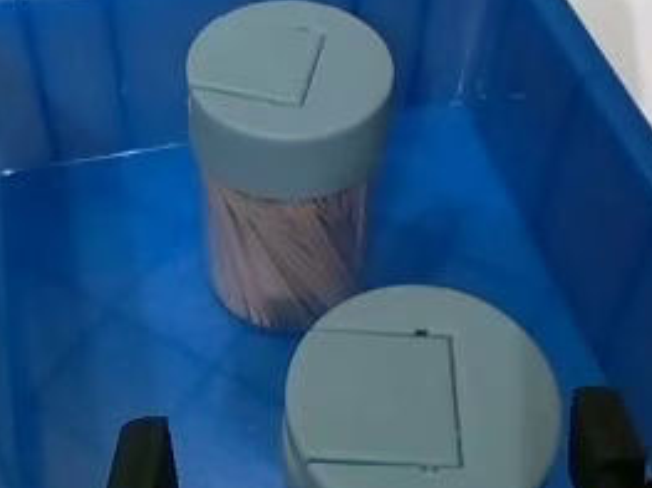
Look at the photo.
**Question:** the grey-blue lid at pixel (291,78), width
**Answer:** 46mm

**Question:** How far into the scene is the blue box at pixel (60,315), counting from the camera?
**Answer:** 274mm

**Question:** Give me the depth of the grey-blue lid at pixel (291,78).
**Answer:** 225mm

